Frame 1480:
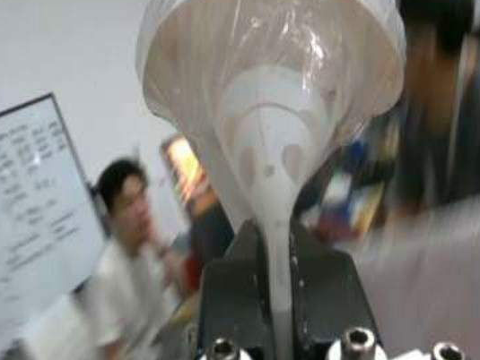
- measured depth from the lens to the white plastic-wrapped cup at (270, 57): 0.13 meters
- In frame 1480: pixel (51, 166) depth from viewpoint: 2.58 meters
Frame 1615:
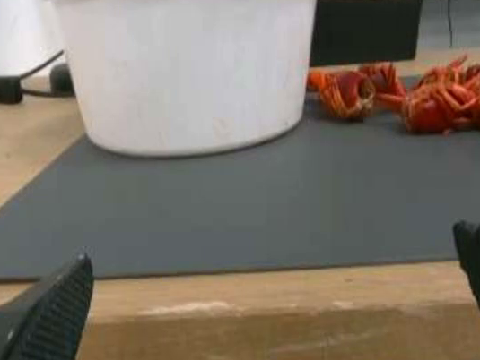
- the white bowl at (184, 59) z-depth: 0.28 meters
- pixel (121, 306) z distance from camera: 0.16 meters
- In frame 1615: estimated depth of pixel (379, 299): 0.15 meters
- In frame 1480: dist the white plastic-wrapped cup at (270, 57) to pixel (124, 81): 3.32 meters
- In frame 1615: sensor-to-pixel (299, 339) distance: 0.15 meters
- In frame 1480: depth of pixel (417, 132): 1.19 meters
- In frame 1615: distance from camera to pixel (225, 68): 0.29 meters
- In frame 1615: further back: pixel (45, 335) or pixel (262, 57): pixel (262, 57)
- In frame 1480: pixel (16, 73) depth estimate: 2.60 meters
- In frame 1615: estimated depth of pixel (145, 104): 0.29 meters
